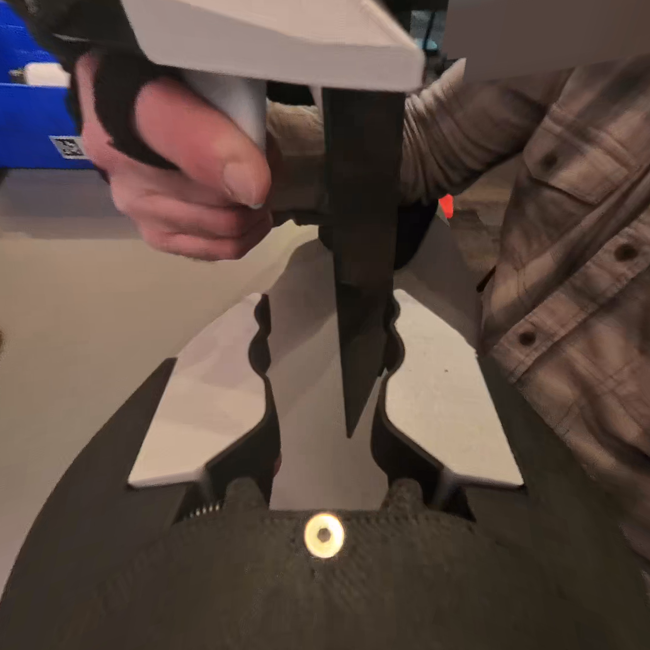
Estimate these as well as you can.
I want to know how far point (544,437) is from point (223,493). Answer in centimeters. Around 7.1 centimeters
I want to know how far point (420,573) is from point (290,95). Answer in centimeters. Around 25.6 centimeters
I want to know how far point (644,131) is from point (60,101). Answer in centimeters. Around 52.5 centimeters
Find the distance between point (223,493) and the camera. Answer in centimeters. Around 6.7 centimeters
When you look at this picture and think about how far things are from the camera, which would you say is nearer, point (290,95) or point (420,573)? Point (420,573)
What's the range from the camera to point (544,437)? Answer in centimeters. Around 6.9 centimeters
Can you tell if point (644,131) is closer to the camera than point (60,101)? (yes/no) Yes
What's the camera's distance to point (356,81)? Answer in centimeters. Around 5.4 centimeters
